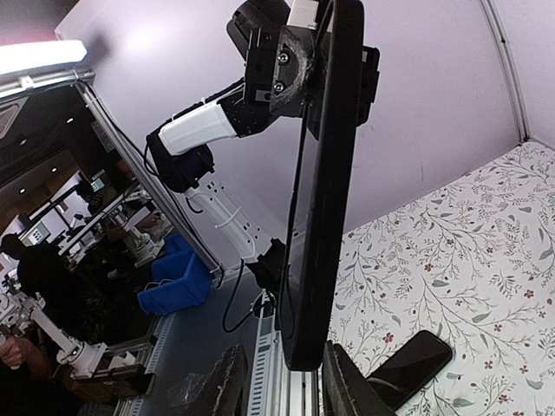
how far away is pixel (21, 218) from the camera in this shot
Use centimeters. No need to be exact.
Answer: 254 centimeters or so.
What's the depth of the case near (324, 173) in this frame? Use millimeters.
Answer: Roughly 92 millimeters from the viewpoint.
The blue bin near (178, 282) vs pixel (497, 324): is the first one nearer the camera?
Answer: No
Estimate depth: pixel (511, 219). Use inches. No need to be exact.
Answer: 18 inches, roughly.
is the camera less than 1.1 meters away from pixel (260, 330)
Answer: Yes
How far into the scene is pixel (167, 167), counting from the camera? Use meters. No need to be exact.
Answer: Pixel (167, 167) sits about 0.49 meters away.
